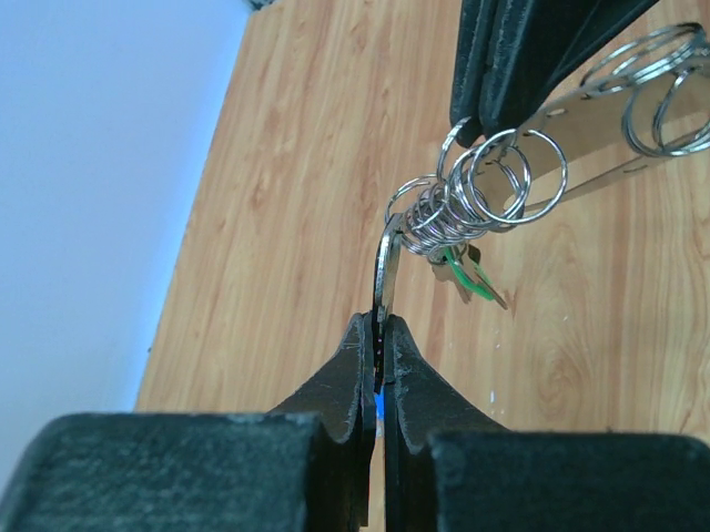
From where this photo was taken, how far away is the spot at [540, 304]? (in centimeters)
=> about 34.8 centimeters
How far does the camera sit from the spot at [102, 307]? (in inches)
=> about 25.4 inches
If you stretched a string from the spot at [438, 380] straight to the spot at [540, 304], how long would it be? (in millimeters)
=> about 281 millimeters
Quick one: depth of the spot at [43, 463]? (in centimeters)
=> about 3.4 centimeters
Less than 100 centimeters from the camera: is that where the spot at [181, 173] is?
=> yes
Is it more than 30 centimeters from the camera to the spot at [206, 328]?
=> yes
